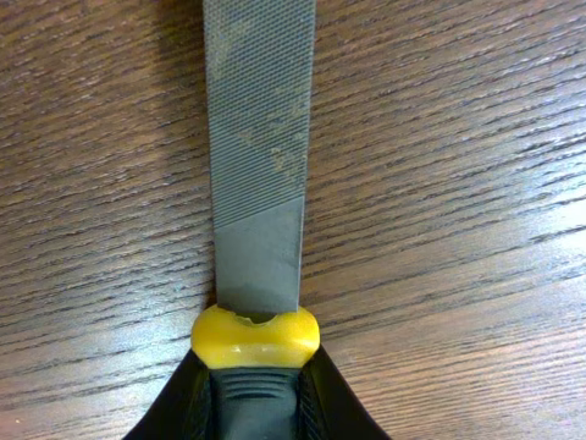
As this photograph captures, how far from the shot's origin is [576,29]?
6.7 centimetres

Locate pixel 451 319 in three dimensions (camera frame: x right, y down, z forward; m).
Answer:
(0.036, 0.023, 0.094)

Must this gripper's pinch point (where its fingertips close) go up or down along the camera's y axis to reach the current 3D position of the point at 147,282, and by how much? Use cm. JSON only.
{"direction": "up", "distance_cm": 2.0}

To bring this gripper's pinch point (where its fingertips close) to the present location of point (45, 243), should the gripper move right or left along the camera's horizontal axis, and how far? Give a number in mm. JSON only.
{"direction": "left", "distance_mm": 45}

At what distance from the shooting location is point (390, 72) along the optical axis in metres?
0.069

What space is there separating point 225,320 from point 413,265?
0.135 ft

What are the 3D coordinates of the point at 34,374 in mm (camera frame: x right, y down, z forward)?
(-68, 41, 99)

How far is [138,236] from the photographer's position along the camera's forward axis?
81 millimetres

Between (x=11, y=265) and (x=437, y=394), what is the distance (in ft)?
0.355

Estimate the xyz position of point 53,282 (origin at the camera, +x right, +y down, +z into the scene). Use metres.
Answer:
(-0.055, 0.014, 0.086)

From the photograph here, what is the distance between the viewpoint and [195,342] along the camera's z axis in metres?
0.078

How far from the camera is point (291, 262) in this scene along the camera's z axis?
76 mm

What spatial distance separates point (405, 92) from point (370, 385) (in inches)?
2.83

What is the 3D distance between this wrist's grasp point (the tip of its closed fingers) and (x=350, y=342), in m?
0.023

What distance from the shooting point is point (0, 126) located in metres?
0.070

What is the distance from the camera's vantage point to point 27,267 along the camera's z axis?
84mm

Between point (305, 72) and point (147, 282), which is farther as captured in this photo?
point (147, 282)

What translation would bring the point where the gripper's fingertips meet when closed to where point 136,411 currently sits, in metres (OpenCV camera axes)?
(-0.034, 0.019, 0.010)

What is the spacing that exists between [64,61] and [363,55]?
52mm

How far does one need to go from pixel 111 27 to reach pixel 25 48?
0.63 inches

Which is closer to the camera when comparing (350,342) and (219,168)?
(219,168)

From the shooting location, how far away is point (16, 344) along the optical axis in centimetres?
9.4

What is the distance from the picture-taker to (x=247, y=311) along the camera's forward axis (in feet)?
0.263

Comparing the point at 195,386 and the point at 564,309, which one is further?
the point at 564,309

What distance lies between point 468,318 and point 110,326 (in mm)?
84
